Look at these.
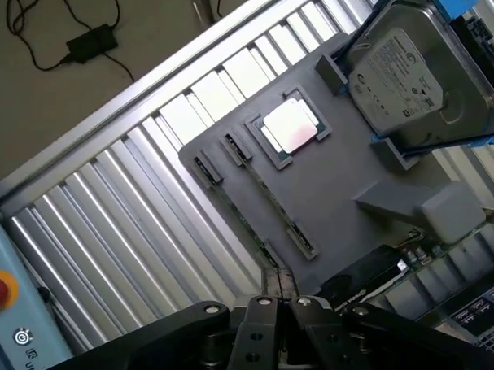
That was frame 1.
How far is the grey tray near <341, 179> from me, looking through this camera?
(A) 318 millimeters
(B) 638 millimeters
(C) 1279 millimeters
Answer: (A)
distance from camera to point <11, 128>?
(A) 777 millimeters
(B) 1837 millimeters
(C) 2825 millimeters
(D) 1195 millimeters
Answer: (D)
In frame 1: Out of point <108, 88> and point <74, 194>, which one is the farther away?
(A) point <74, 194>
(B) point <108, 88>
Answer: (B)
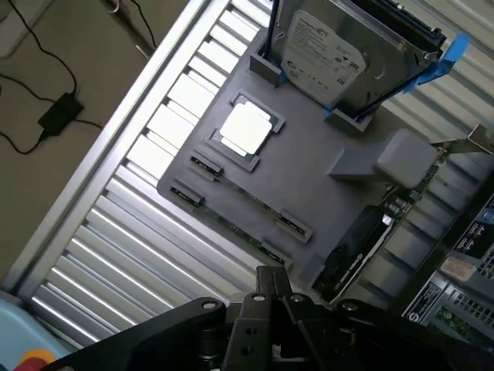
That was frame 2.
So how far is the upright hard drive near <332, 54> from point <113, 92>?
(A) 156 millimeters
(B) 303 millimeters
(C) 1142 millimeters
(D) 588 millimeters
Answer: (C)
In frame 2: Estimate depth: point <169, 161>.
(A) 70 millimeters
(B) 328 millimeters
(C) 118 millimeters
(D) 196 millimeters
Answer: (B)
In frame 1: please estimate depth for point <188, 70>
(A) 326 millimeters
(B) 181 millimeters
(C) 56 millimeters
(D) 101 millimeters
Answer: (A)
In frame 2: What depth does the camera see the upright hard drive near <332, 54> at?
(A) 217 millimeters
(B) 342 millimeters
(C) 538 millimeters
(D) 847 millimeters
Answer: (A)
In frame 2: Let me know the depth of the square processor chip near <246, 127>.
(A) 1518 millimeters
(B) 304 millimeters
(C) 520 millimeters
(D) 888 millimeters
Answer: (B)
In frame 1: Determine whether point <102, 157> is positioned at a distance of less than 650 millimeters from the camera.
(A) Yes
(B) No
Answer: (A)
